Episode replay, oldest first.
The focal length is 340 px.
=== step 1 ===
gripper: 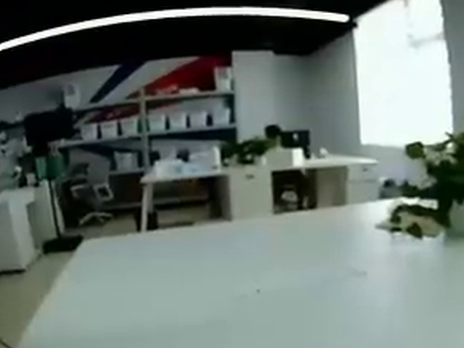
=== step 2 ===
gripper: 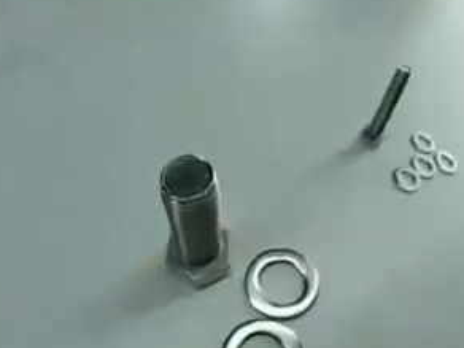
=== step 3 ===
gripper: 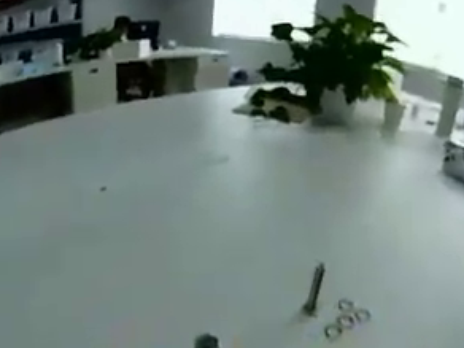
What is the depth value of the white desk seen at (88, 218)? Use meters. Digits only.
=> 0.46
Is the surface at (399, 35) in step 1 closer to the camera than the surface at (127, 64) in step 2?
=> No
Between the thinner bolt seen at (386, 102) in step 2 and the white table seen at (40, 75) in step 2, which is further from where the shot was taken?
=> white table
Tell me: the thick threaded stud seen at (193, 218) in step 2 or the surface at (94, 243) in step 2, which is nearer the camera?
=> thick threaded stud seen at (193, 218) in step 2
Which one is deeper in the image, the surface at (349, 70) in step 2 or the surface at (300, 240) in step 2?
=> surface at (349, 70) in step 2
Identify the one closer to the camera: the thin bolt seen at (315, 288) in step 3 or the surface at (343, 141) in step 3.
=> thin bolt seen at (315, 288) in step 3
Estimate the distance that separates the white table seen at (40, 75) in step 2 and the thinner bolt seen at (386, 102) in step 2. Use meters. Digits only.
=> 0.27
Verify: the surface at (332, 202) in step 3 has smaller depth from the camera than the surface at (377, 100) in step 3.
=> Yes
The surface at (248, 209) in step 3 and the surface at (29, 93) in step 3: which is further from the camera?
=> surface at (29, 93) in step 3
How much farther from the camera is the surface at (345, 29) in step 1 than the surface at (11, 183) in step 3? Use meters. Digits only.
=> 3.88
